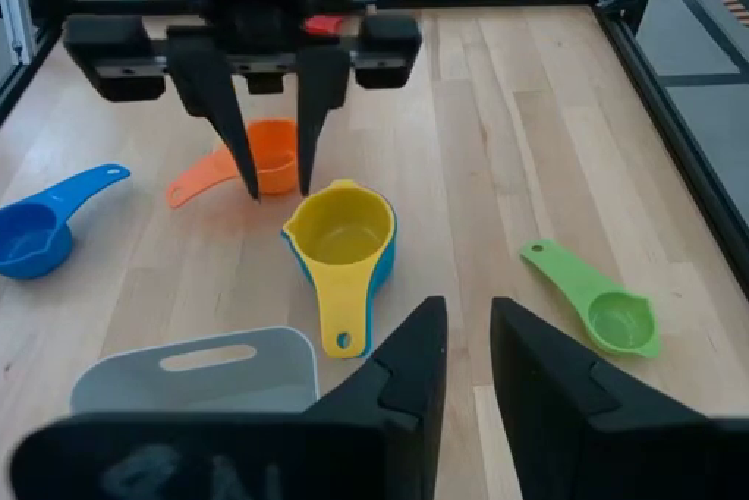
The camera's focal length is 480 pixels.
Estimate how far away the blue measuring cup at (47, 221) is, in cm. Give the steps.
Physical span ≈ 6.2 cm
Opposite edges: (35, 194), (64, 259)
Span in the image = √((64 − 35)² + (259 − 194)²) = 71 px
Depth = focal length × physical span ÷ span in the image = 480 × 6.2 ÷ 71 = 41.9 cm
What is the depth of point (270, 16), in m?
0.26
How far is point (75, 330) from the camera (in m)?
0.37
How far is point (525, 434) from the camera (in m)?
0.08
